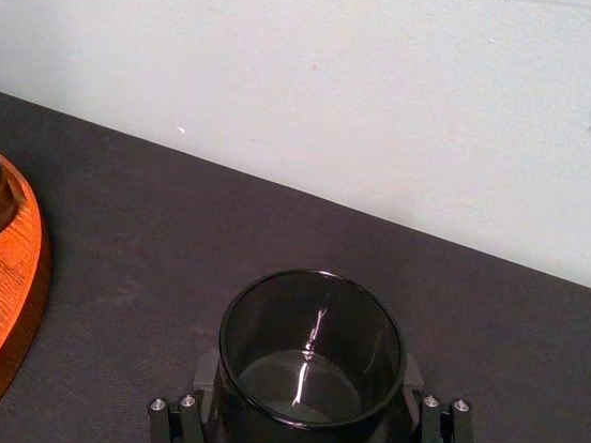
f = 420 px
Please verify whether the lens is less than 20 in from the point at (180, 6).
yes
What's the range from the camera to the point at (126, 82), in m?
around 0.330 m
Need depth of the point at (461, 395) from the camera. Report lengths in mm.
around 202 mm
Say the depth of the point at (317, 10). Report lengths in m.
around 0.246 m
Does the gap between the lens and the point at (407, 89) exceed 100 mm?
yes
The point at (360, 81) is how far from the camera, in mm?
around 259 mm
